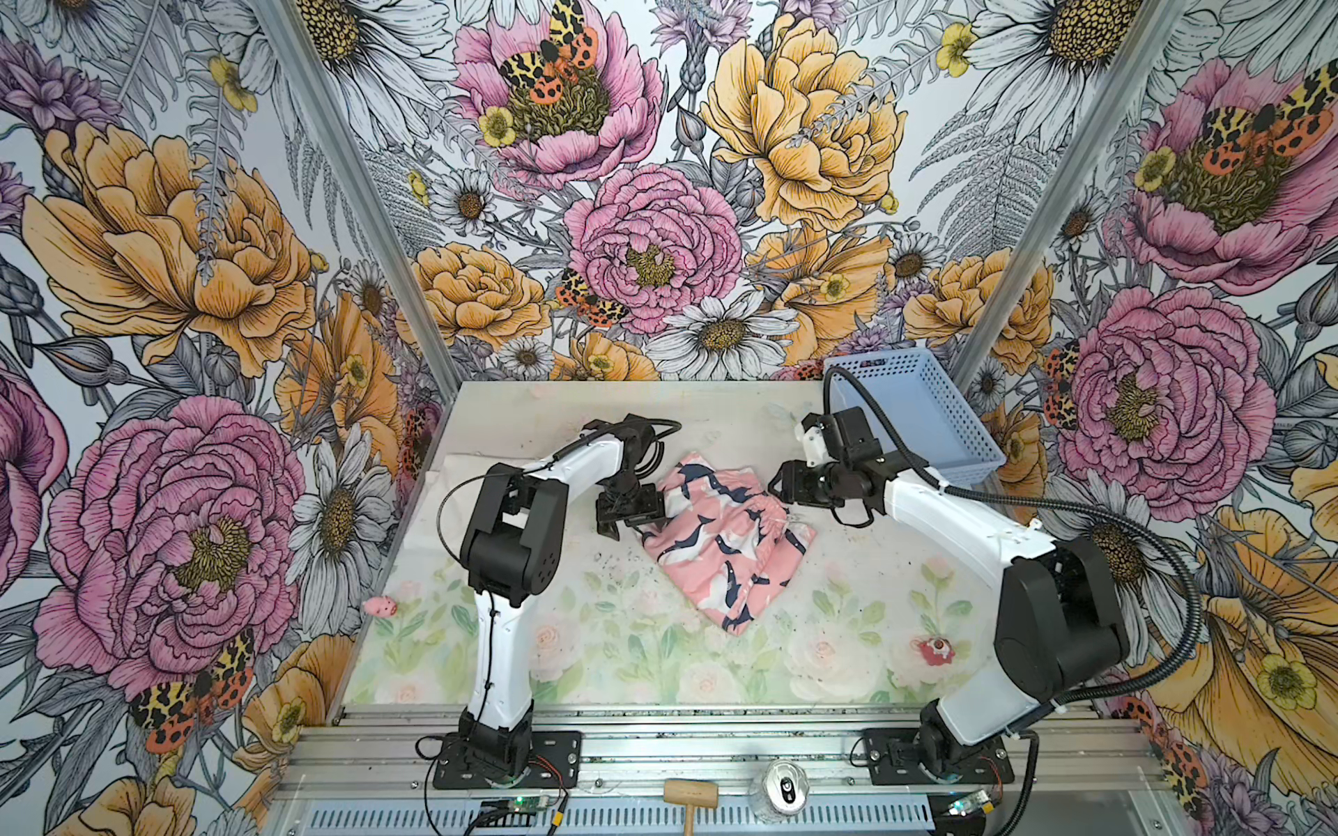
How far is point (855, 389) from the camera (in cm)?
66.6
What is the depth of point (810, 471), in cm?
81.2
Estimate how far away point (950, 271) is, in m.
1.056
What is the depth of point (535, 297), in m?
1.095
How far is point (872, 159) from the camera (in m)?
0.895
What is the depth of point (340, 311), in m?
0.871
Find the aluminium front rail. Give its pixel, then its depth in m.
(631, 755), 0.768 m
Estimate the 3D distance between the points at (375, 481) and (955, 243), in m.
1.175
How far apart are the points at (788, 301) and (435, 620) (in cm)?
89.4
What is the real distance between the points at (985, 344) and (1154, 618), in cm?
60.5
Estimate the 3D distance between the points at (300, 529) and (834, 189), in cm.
101.8
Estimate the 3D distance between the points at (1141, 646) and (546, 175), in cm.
119.4
